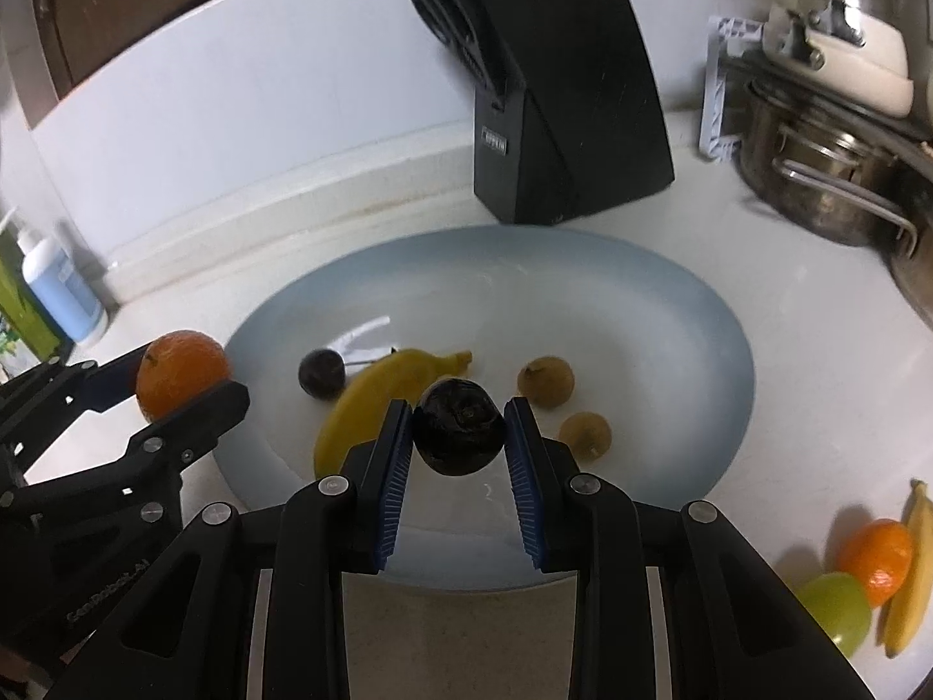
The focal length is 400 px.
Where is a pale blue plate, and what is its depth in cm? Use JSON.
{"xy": [697, 313], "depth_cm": 19.7}
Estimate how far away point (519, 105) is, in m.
0.233
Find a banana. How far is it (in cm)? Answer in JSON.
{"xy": [381, 384], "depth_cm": 18.5}
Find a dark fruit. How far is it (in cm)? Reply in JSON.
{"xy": [460, 430], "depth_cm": 11.0}
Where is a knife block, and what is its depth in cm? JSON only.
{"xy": [568, 88], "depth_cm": 22.8}
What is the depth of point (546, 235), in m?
0.258
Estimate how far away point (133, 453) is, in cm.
8.5
